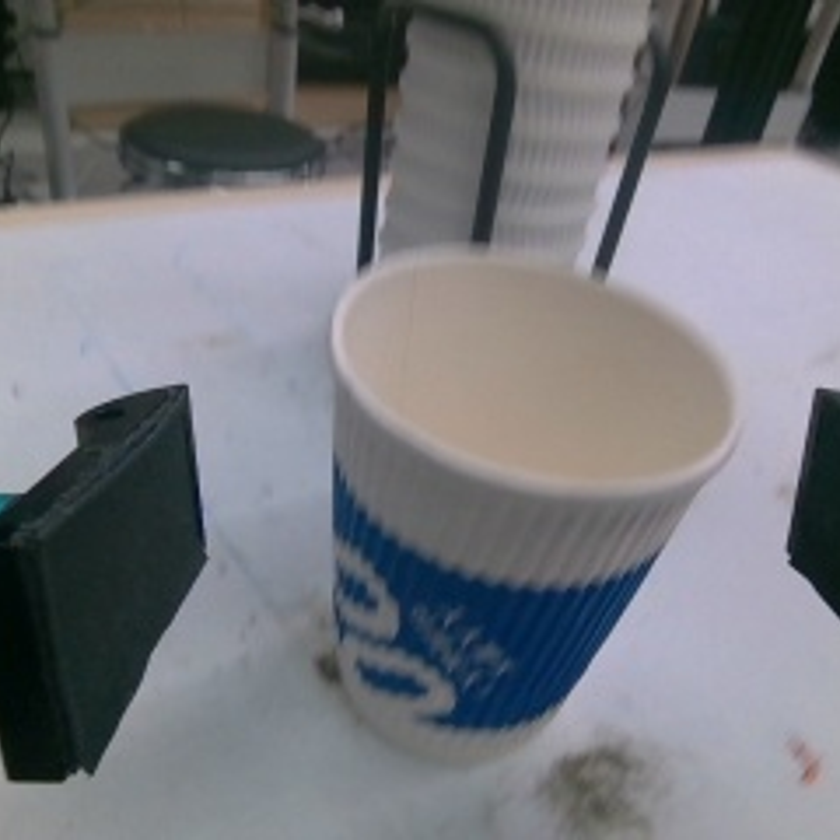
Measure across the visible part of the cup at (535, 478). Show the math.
True span: about 10.4 cm
Opposite edges: (535, 260), (535, 733)
Apparent span = 733 - 260 = 473 px
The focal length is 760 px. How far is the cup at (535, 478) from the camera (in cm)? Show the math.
Depth = focal length * true span / apparent span = 760 * 10.4 / 473 = 16.7 cm
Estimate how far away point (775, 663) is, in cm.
20.8
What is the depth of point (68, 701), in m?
0.067
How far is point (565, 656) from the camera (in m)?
0.145
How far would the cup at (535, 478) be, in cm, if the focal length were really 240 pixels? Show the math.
Depth = focal length * true span / apparent span = 240 * 10.4 / 473 = 5.3 cm
